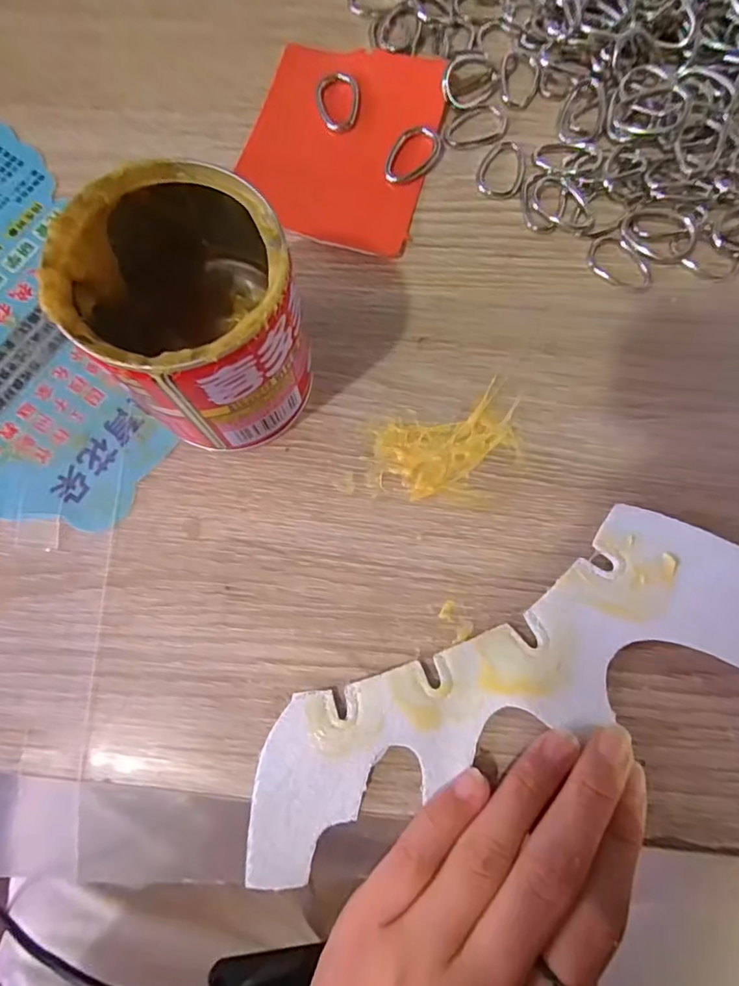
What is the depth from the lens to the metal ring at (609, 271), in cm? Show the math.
Edges: (591, 240), (649, 287)
Real span across the view ≈ 3.1 cm
Span in pixels = √((649 − 591)² + (287 − 240)²) = 75 px
Focal length ≈ 520 px
Depth = focal length × real span ÷ span in pixels = 520 × 3.1 ÷ 75 = 21.5 cm
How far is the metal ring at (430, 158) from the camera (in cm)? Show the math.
Edges: (431, 128), (393, 185)
Real span across the view ≈ 2.9 cm
Span in pixels = √((431 − 393)² + (185 − 128)²) = 69 px
Depth = focal length × real span ÷ span in pixels = 520 × 2.9 ÷ 69 = 21.9 cm
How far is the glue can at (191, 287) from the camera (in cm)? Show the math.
Edges: (191, 161), (191, 445)
Real span across the view ≈ 9.2 cm
Span in pixels = 445 − 161 = 284 px
Depth = focal length × real span ÷ span in pixels = 520 × 9.2 ÷ 284 = 16.8 cm
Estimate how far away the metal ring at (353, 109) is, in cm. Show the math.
Edges: (338, 72), (338, 134)
Real span across the view ≈ 2.7 cm
Span in pixels = 134 − 72 = 62 px
Depth = focal length × real span ÷ span in pixels = 520 × 2.7 ÷ 62 = 22.6 cm
